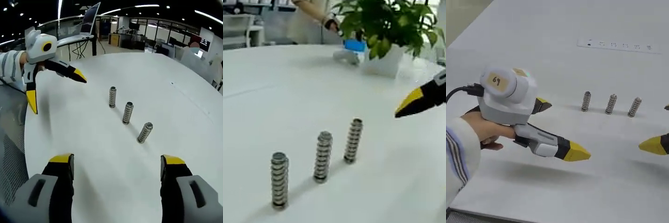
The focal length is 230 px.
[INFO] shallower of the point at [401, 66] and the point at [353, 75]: The point at [353, 75]
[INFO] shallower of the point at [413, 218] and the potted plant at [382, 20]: The point at [413, 218]
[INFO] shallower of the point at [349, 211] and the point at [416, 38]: The point at [349, 211]
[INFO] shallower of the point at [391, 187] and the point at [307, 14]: The point at [391, 187]
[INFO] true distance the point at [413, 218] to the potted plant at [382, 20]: 65.5 centimeters
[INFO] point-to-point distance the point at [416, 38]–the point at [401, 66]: 42.1 centimeters
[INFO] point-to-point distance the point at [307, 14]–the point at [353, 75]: 87.5 centimeters
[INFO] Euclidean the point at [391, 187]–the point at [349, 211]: 6.8 centimeters
